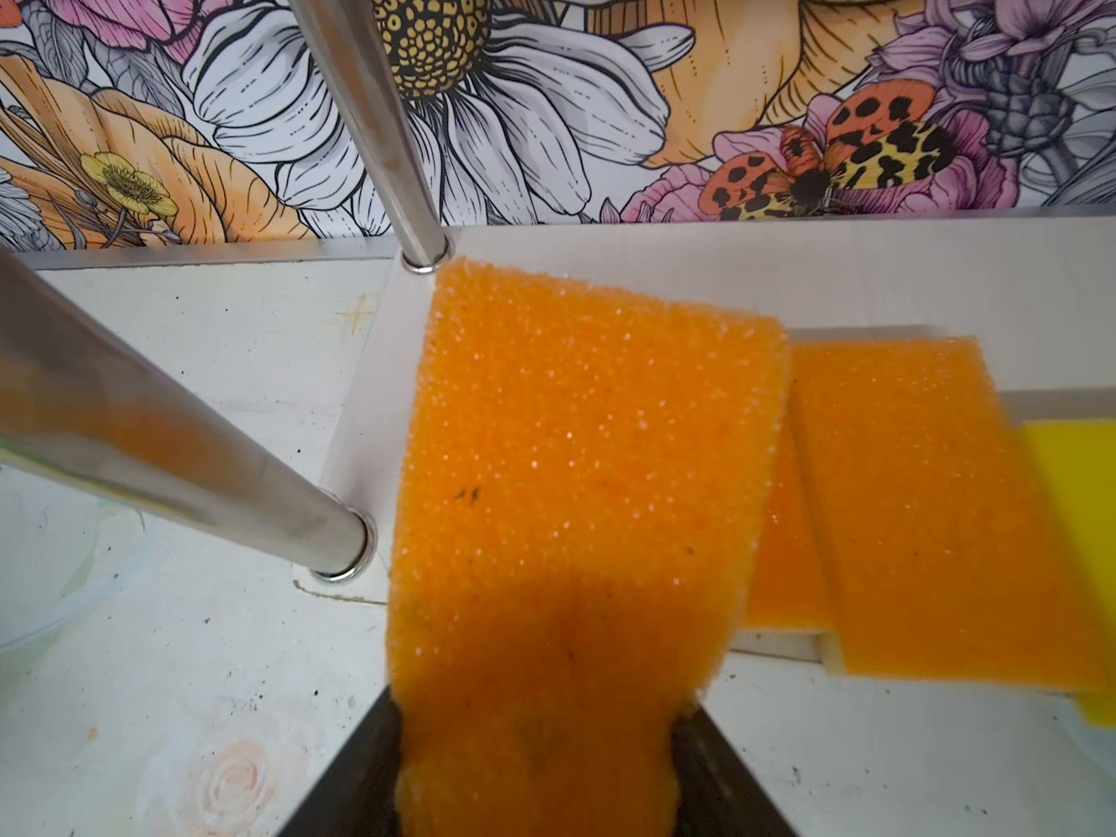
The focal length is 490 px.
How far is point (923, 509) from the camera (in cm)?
16.7
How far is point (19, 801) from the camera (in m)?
0.243
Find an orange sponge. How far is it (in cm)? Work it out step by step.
Position in the image: (961, 599)
Edge pixels: (820, 542), (1044, 496)
Span in pixels = √((1044 − 820)² + (542 − 496)²) = 229 px
True span ≈ 7.5 cm
Depth = focal length × true span / span in pixels = 490 × 7.5 / 229 = 16.0 cm
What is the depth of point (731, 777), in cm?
6.8
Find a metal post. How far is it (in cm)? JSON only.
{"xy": [346, 72], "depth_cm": 19.0}
